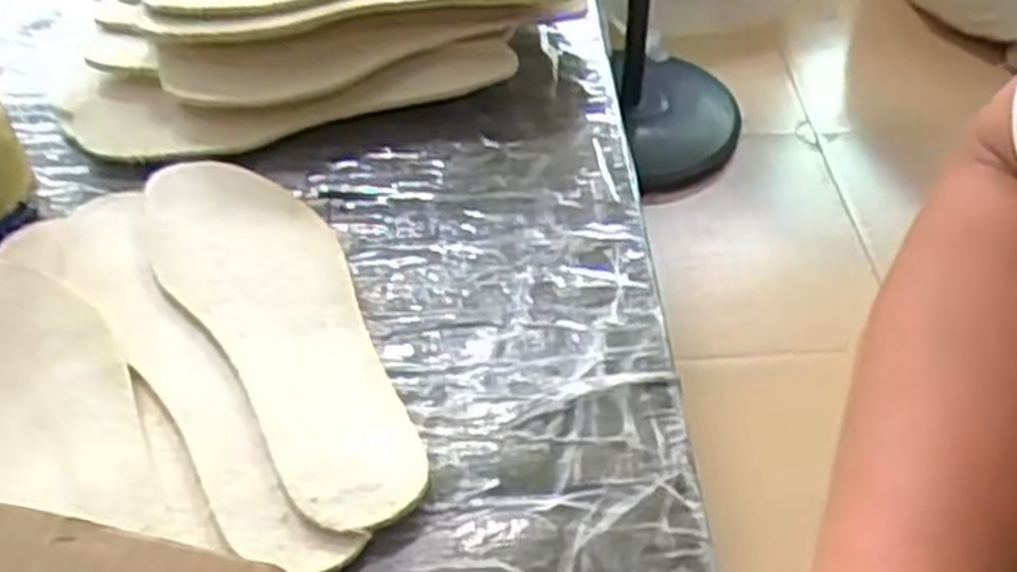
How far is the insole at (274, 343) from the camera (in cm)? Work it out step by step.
Edge pixels: (177, 163), (396, 519)
Physical size ≈ 21.4 cm
Apparent size = √((396 - 177)² + (519 - 163)²) = 418 px
Focal length ≈ 1060 px
Distance from the camera = focal length · physical size / apparent size = 1060 · 21.4 / 418 = 54.3 cm
